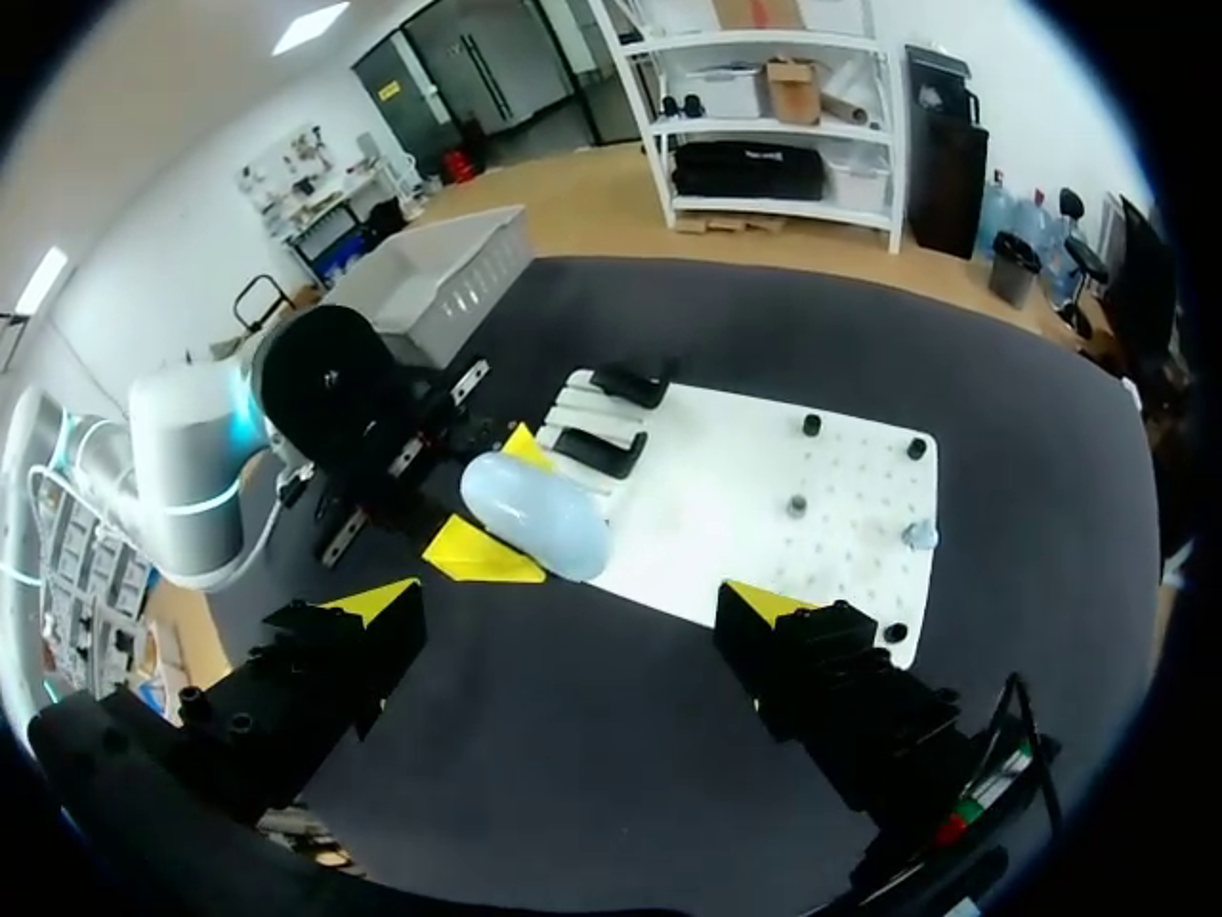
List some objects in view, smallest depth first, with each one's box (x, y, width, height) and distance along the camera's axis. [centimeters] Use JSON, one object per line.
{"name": "white pegboard", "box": [538, 371, 400, 298], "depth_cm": 21.7}
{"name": "black plastic handle", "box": [554, 428, 93, 52], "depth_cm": 26.9}
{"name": "black plastic handle", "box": [590, 367, 80, 42], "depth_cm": 29.2}
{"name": "white plastic crate", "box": [327, 206, 206, 161], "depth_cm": 58.8}
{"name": "white storage box", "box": [819, 143, 73, 71], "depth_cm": 113.4}
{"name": "white metal shelf", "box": [672, 195, 218, 34], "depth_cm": 135.4}
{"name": "black bag", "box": [672, 141, 153, 60], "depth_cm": 146.5}

